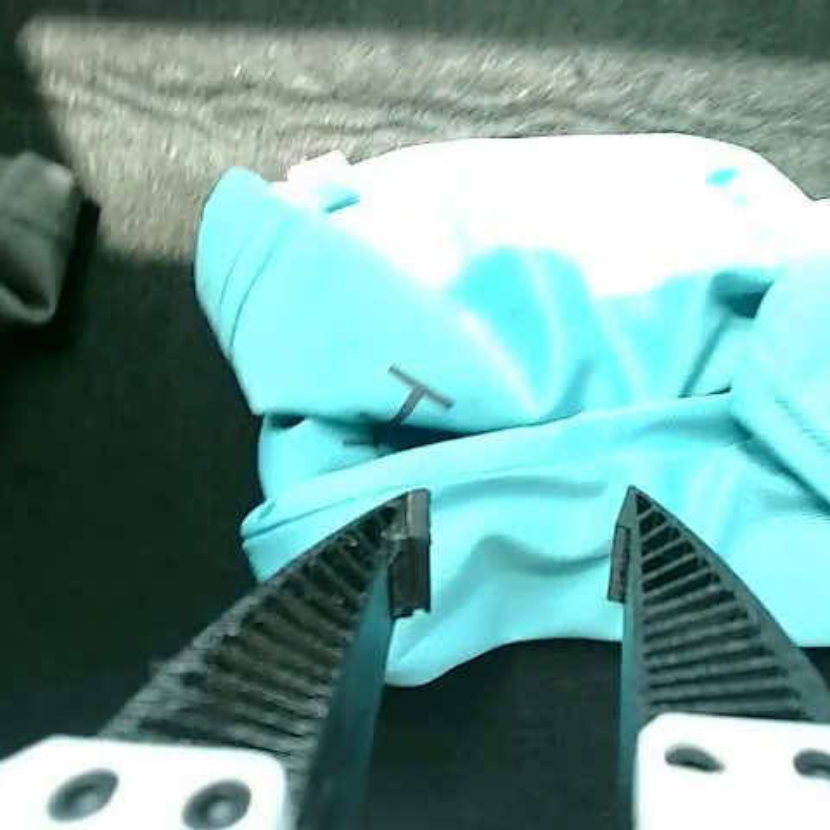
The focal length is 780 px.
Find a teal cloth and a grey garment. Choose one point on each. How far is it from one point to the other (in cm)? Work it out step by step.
Teal cloth: pixel (524, 329), depth ≈ 20.4 cm
Grey garment: pixel (18, 203), depth ≈ 21.7 cm
Offset in the image plane ≈ 14.4 cm
Depth offset = 21.7 - 20.4 = 1.3 cm
Distance = √(offset in the image plane² + depth offset²) = √(14.4² + 1.3²) = 14.5 cm
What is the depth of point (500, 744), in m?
0.223
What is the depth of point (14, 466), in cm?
24.3
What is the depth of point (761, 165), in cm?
21.7
